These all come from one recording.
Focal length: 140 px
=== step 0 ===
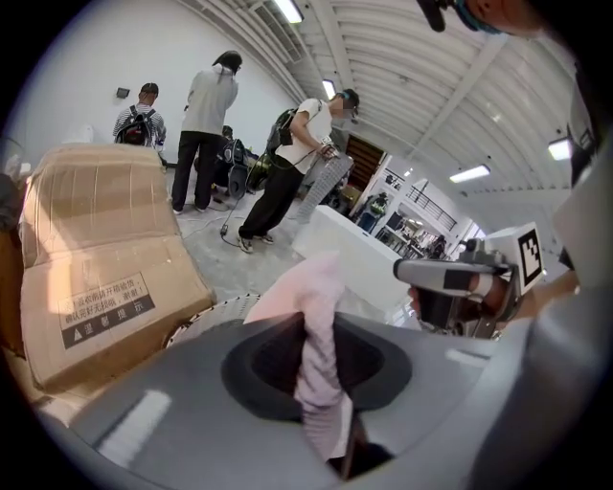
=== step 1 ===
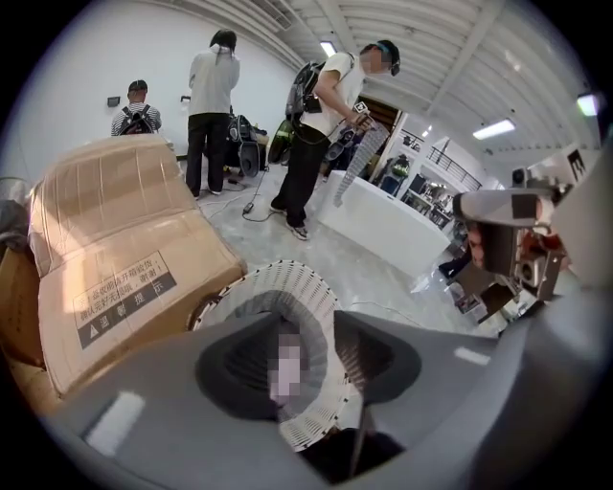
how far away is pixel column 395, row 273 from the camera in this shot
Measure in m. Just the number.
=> 1.37
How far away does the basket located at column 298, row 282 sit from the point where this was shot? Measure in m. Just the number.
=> 0.46
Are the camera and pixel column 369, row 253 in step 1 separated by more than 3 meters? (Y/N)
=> N
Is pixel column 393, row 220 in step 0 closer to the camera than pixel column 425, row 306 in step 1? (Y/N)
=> N
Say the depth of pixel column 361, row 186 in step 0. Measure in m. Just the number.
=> 4.45
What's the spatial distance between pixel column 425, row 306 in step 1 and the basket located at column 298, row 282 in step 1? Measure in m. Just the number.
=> 1.46
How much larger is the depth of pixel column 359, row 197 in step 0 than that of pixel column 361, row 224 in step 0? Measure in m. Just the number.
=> 0.67
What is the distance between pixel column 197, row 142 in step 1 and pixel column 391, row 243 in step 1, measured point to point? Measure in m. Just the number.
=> 2.00
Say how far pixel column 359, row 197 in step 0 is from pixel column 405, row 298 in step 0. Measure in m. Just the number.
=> 3.34
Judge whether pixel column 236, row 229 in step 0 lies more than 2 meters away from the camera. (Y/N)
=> N
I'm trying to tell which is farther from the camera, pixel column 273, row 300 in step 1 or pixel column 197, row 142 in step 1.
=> pixel column 197, row 142 in step 1
